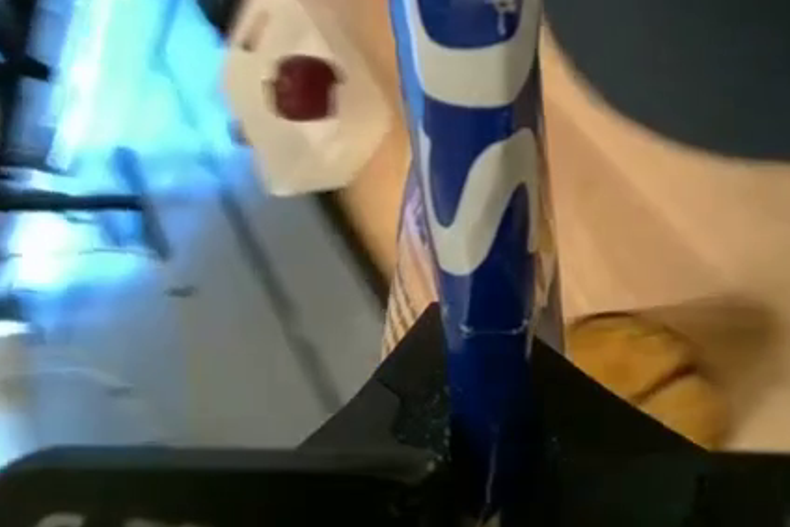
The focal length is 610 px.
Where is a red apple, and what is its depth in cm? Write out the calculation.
Position in the image: (306, 81)
Edges: (306, 56), (306, 120)
Span in pixels = 120 - 56 = 64 px
True span: about 6.2 cm
Distance from the camera = focal length * true span / span in pixels = 610 * 6.2 / 64 = 59.1 cm
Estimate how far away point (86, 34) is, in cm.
342.4
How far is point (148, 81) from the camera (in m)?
2.949
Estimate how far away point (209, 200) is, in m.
2.551
